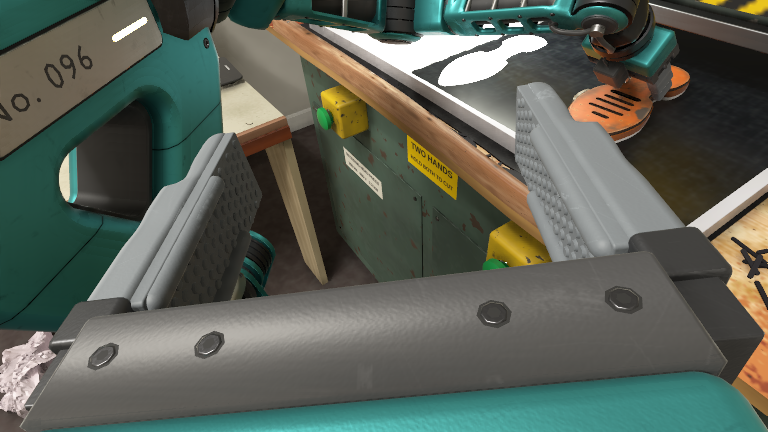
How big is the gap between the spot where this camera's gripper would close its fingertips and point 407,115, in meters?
0.54

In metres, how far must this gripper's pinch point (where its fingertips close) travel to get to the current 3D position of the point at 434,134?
0.49

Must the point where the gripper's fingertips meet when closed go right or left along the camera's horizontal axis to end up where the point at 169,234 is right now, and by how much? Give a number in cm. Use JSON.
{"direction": "left", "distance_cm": 5.2}

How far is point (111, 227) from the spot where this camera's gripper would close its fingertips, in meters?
0.24

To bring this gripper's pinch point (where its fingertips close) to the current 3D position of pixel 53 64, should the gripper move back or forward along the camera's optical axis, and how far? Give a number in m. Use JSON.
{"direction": "forward", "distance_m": 0.095}

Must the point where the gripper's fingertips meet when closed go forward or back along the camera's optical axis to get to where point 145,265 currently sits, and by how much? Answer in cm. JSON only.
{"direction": "back", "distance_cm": 5.3}

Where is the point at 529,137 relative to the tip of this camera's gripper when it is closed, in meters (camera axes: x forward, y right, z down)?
(-0.022, 0.046, 0.001)

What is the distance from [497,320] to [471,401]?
0.01 m

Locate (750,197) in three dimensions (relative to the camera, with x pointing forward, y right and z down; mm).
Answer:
(484, 415, -21)

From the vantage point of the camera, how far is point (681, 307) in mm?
57

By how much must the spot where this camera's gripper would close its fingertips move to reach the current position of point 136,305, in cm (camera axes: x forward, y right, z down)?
(-6.1, -5.0, 4.4)

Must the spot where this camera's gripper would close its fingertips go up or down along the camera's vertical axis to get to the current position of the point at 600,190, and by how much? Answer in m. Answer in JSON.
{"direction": "down", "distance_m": 0.020}

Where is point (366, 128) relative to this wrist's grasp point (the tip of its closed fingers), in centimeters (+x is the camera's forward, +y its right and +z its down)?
(85.5, -3.9, -18.1)

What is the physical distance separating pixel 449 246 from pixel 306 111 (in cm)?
172.9

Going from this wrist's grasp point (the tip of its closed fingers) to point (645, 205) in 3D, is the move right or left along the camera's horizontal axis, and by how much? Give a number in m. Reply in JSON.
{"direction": "right", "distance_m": 0.054}

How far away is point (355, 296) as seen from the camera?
2.68 inches

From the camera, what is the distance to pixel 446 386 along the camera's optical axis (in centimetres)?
5.4

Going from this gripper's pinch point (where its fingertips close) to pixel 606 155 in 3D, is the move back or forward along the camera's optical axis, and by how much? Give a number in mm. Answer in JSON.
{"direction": "back", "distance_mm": 51}

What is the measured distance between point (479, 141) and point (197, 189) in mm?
565

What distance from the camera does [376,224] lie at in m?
1.25
